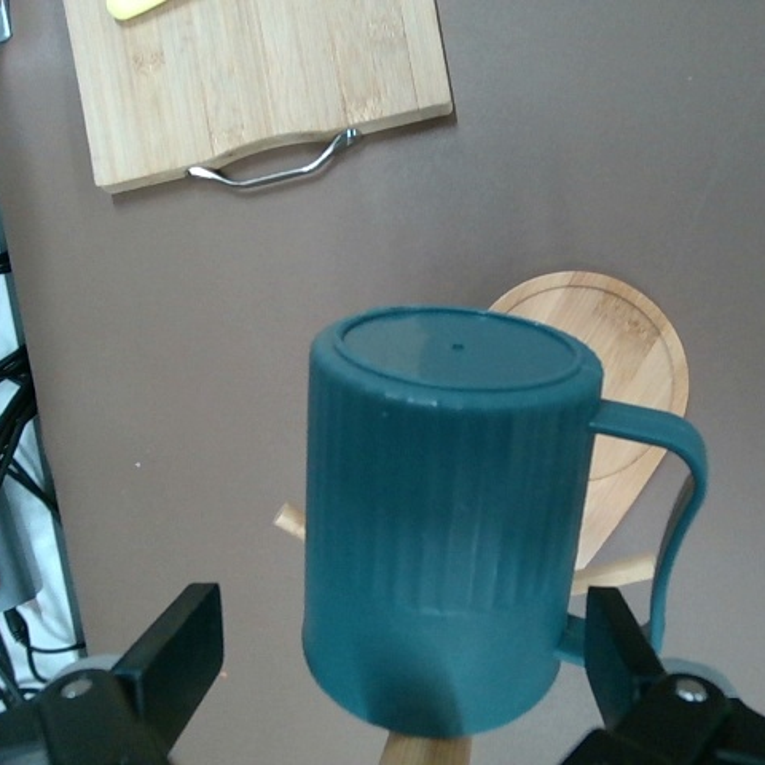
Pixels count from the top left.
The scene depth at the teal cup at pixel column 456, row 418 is 13.1 cm.
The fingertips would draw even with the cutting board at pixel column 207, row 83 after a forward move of 25.1 cm.
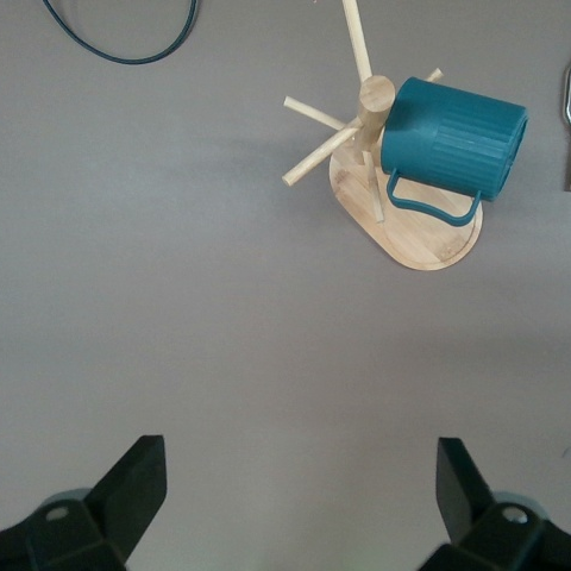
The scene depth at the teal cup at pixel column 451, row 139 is 35.0 cm.
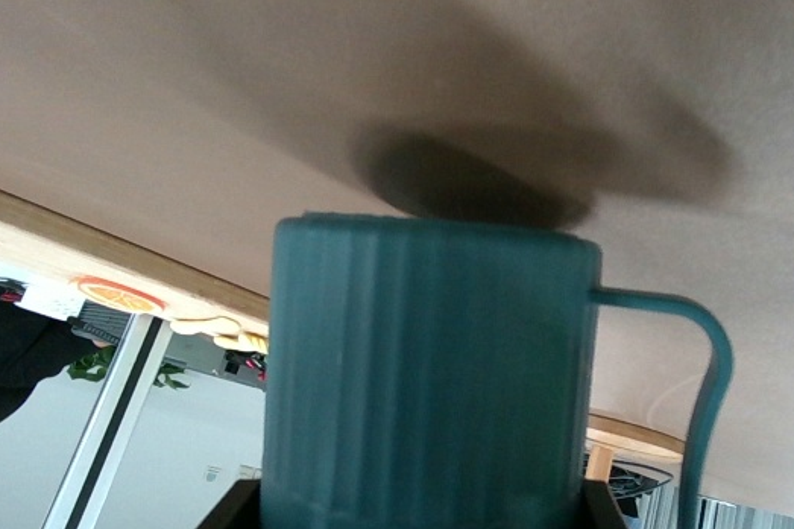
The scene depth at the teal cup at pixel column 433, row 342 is 11.4 cm.
